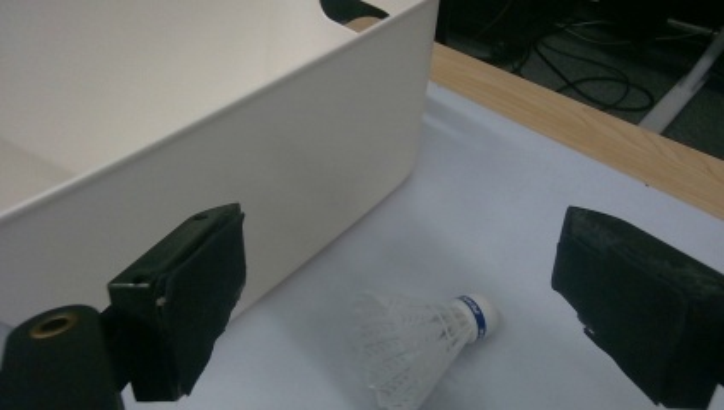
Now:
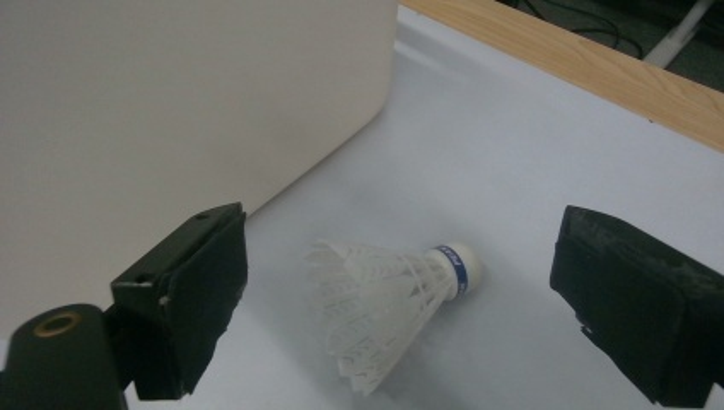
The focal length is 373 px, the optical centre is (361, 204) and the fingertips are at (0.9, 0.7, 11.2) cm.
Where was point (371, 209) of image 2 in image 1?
[401, 263]
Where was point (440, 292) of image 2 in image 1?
[463, 336]
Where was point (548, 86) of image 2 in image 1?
[554, 152]
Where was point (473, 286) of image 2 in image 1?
[491, 331]
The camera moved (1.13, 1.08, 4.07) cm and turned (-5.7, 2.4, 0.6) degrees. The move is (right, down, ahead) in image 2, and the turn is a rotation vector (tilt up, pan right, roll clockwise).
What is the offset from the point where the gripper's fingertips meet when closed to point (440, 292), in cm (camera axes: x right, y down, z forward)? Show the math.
Same point in image 1: (463, 336)
Lens distortion: small
Without the rotation = (463, 336) rotated by (5.7, -2.4, -0.6) degrees = (445, 293)
Disparity in x = 445 - 440 = 5 px, too small to triangulate
Estimated depth ≈ 16.6 cm
Right of the camera = (x - centre x) * depth / focal length = (440 - 361) * 16.6 / 373 = 3.5 cm
Down from the camera = (y - centre y) * depth / focal length = (292 - 204) * 16.6 / 373 = 3.9 cm
Offset = (right, down, depth) - fingertips = (3.5, 3.9, 16.6) - (0.9, 0.7, 11.2) = (2.6, 3.2, 5.4) cm
Between the fingers? no
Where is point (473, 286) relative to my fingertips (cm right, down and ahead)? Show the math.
Same point in image 1: (491, 331)
Lens distortion: small
Without the rotation = (491, 331) rotated by (5.7, -2.4, -0.6) degrees = (471, 288)
Disparity in x = 471 - 473 = -2 px, too small to triangulate
Estimated depth ≈ 17.9 cm
Right of the camera = (x - centre x) * depth / focal length = (473 - 361) * 17.9 / 373 = 5.4 cm
Down from the camera = (y - centre y) * depth / focal length = (286 - 204) * 17.9 / 373 = 3.9 cm
Offset = (right, down, depth) - fingertips = (5.4, 3.9, 17.9) - (0.9, 0.7, 11.2) = (4.5, 3.2, 6.7) cm
Between the fingers? no
